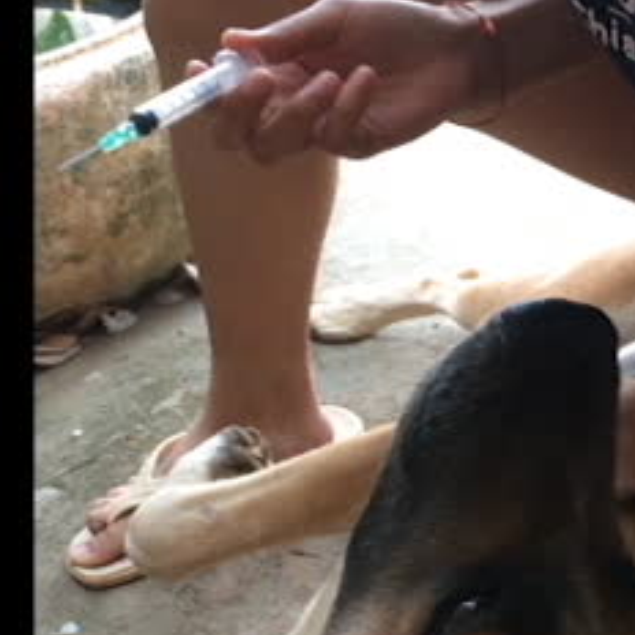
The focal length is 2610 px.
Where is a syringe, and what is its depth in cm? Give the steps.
Position in the image: (171, 105)
Opposite edges: (61, 168), (250, 61)
Apparent size = √((250 - 61)² + (168 - 61)²) = 217 px
Physical size ≈ 10.9 cm
Depth = focal length × physical size / apparent size = 2610 × 10.9 / 217 = 131.1 cm
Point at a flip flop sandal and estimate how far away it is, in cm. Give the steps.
Position in the image: (146, 491)
Opposite edges: (64, 565), (340, 406)
Apparent size = √((340 - 64)² + (565 - 406)²) = 319 px
Physical size ≈ 23.0 cm
Depth = focal length × physical size / apparent size = 2610 × 23.0 / 319 = 188.2 cm
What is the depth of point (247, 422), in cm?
190.7
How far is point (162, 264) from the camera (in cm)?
222.0
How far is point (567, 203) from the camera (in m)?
2.280
